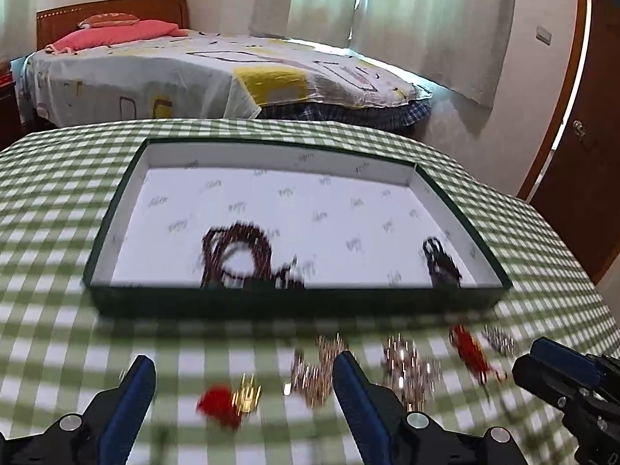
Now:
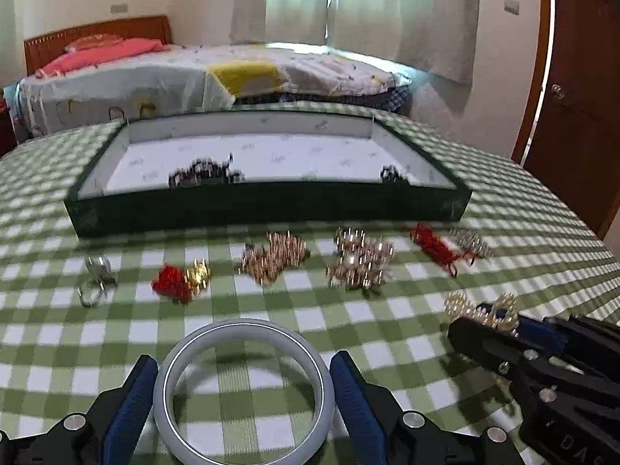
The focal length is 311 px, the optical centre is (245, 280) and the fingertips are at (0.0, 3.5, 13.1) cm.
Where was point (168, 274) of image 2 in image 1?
[216, 400]
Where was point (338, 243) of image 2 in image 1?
[388, 357]
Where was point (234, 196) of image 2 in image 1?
[284, 295]
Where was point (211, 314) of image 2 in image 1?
[263, 446]
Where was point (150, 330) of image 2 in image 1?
[199, 462]
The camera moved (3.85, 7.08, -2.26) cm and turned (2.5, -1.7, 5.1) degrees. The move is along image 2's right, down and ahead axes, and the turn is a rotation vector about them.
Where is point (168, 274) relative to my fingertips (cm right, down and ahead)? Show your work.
Same point in image 1: (216, 400)
Lens distortion: small
With the camera's turn undone = (216, 400) rotated by (-2.5, 1.7, -5.1) degrees = (236, 417)
Parallax in y = 417 - 274 = 143 px
Pixels from centre = 417 - 280 = 137 px
Depth = (focal length * move down - pixels from centre * move ahead) / parallax = (311 * 7.08 - 137 * (-2.26)) / 143 = (2201.88 - (-309.62)) / 143 = 2511.5 / 143 = 17.6 cm
Right of the camera ≈ -4.5 cm
Down from the camera ≈ -0.4 cm
Offset = (right, down, depth) - fingertips = (-4.5, -0.4, 17.6) - (0.0, 3.5, 13.1) = (-4.5, -3.9, 4.5) cm
Between the fingers? no
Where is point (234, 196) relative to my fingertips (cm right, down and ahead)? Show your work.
Same point in image 1: (284, 295)
Lens distortion: small
With the camera's turn undone = (284, 295) rotated by (-2.5, 1.7, -5.1) degrees = (295, 305)
Parallax in y = 305 - 196 = 109 px
Pixels from centre = 305 - 280 = 25 px
Depth = (focal length * move down - pixels from centre * move ahead) / parallax = (311 * 7.08 - 25 * (-2.26)) / 109 = (2201.88 - (-56.5)) / 109 = 2258.38 / 109 = 20.7 cm
Right of the camera ≈ -0.7 cm
Down from the camera ≈ -5.8 cm
Offset = (right, down, depth) - fingertips = (-0.7, -5.8, 20.7) - (0.0, 3.5, 13.1) = (-0.7, -9.3, 7.6) cm
Between the fingers? no
